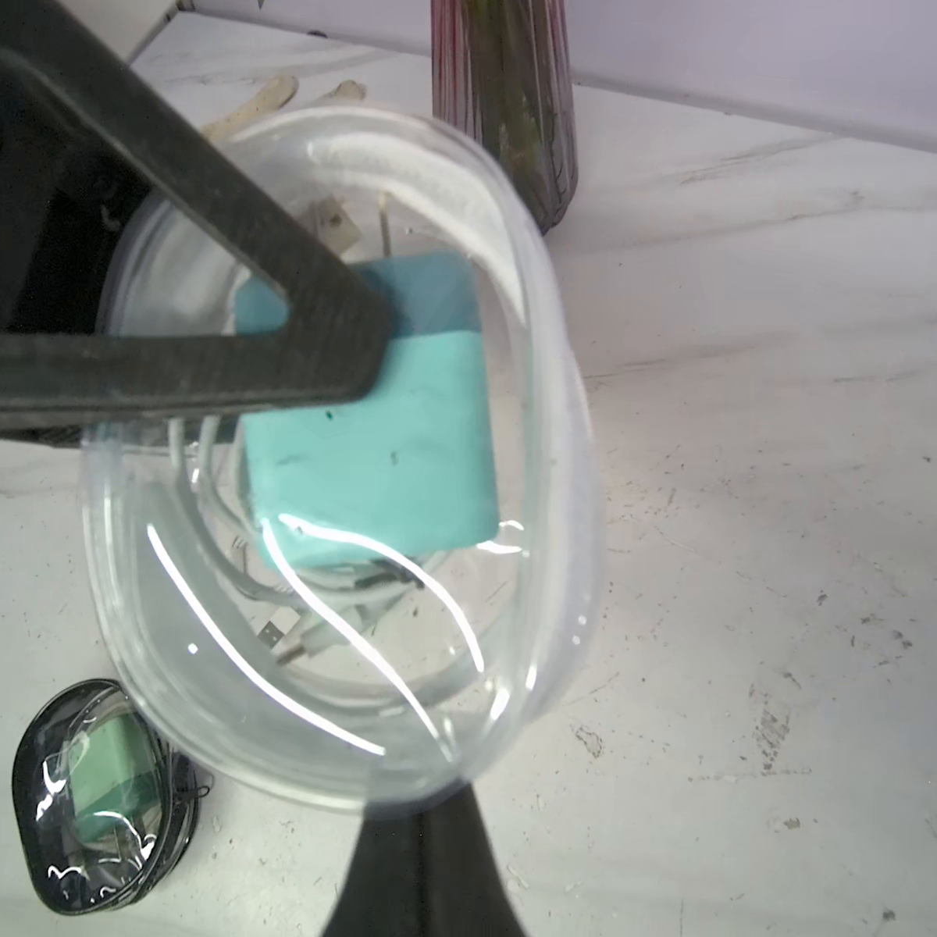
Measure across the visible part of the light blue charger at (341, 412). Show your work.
Actual size: about 4.0 cm
Edge pixels: (240, 422), (487, 399)
Size in pixels = sqrt((487 - 240)^2 + (422 - 399)^2) = 248 px
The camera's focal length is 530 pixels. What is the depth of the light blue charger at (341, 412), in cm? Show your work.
Distance = focal length * actual size / size in pixels = 530 * 4.0 / 248 = 8.5 cm
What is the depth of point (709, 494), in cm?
30.2
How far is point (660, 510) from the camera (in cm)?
30.4
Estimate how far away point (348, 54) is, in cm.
52.6
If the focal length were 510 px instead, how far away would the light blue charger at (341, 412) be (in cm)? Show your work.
Distance = focal length * actual size / size in pixels = 510 * 4.0 / 248 = 8.2 cm
